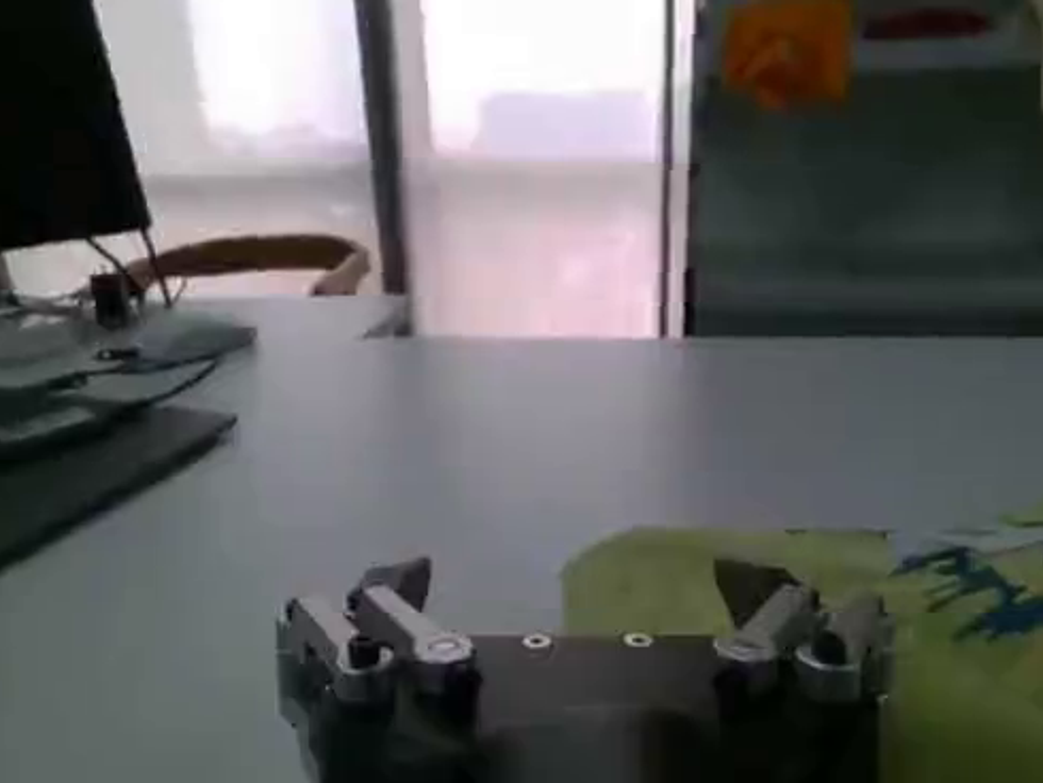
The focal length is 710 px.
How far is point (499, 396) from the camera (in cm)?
52.4
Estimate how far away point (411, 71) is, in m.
1.676
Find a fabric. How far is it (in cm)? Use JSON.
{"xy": [788, 39], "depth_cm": 101.1}
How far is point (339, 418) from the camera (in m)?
0.493
